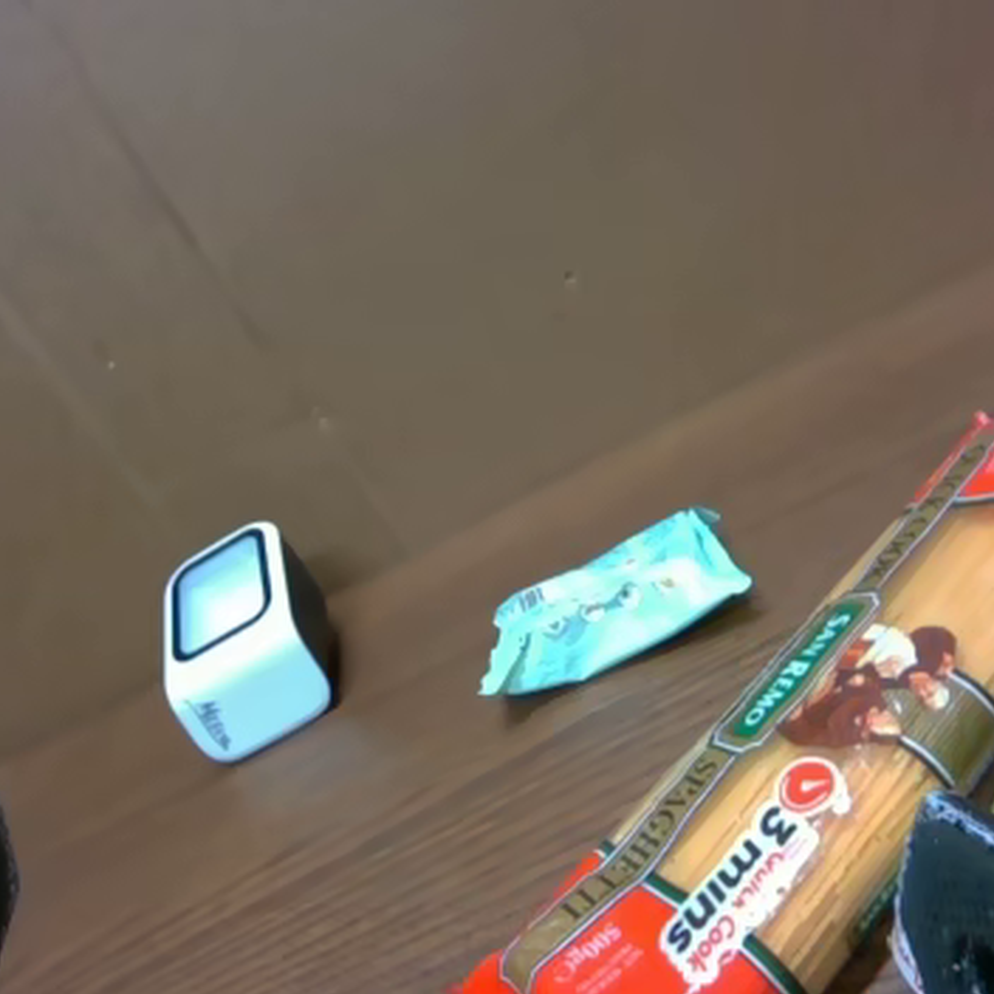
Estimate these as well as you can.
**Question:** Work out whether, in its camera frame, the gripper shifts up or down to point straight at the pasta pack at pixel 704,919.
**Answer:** Judging by the wrist camera, the tool tip reaches alignment with the pasta pack at pixel 704,919 by moving down.

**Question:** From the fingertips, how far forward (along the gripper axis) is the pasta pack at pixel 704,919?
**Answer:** The fingertips would come level with the pasta pack at pixel 704,919 after a forward move of 11.3cm.

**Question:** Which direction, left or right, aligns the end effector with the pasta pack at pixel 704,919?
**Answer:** Relative to the gripper, the pasta pack at pixel 704,919 is on the right.

